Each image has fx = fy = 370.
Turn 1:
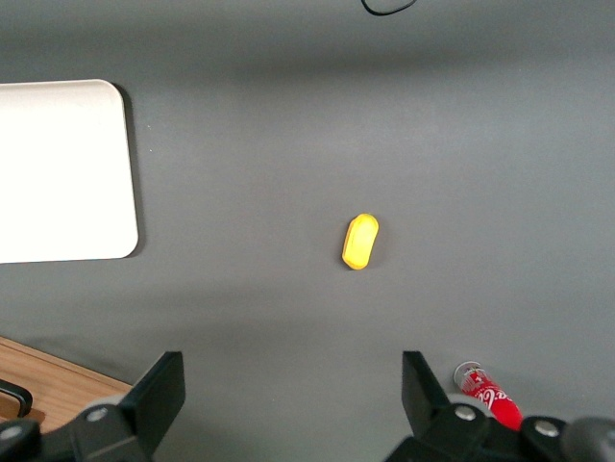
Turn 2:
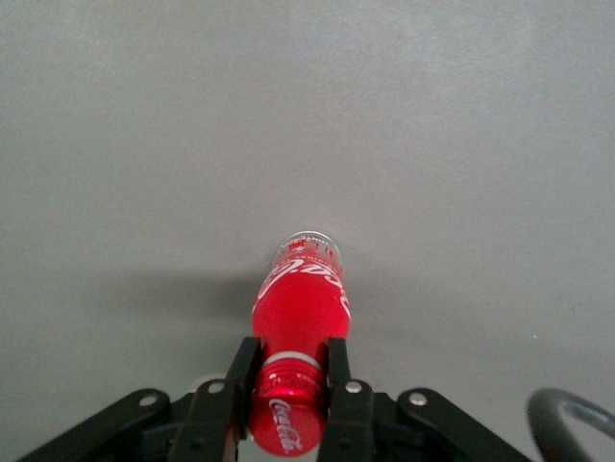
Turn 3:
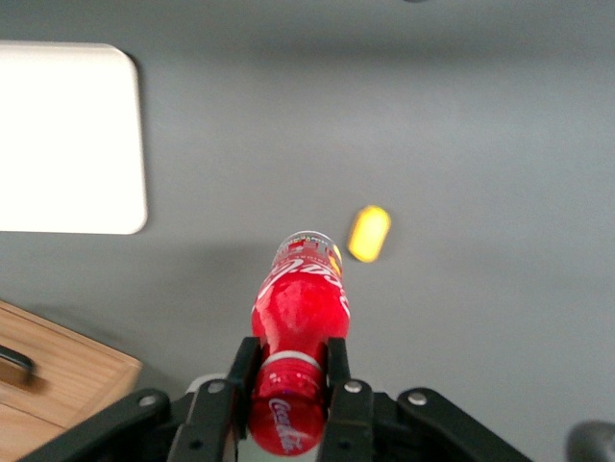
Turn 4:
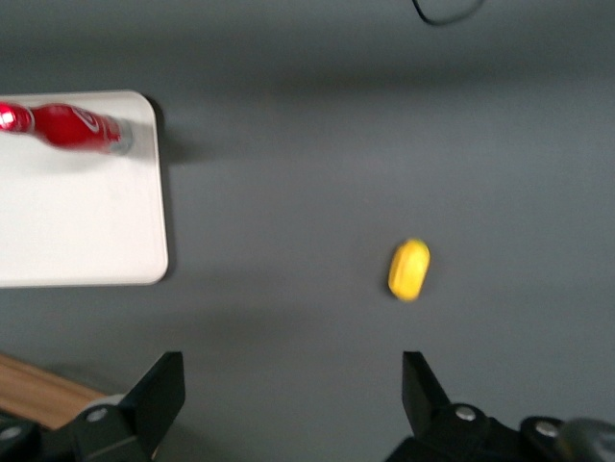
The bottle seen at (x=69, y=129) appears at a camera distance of 39.1 centimetres.
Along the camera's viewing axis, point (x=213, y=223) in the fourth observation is 53.3 centimetres out.
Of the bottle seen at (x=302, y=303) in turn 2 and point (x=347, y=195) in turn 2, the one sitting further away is point (x=347, y=195) in turn 2.
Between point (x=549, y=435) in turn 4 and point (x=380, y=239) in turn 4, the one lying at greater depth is point (x=380, y=239) in turn 4.
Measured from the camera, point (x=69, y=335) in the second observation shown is 31.3 centimetres away.
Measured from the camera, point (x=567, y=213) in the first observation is 57.9 centimetres away.
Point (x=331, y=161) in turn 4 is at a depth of 52.0 centimetres.
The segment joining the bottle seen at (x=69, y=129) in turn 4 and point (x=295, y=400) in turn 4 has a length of 47.0 centimetres.
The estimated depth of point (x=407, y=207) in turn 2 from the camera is 29.3 centimetres.
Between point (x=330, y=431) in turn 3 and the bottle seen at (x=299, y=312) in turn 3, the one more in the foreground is point (x=330, y=431) in turn 3.
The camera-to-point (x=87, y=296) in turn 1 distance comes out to 58.8 centimetres.
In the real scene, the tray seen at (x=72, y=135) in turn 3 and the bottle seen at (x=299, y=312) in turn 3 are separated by 55.2 centimetres, point to point.
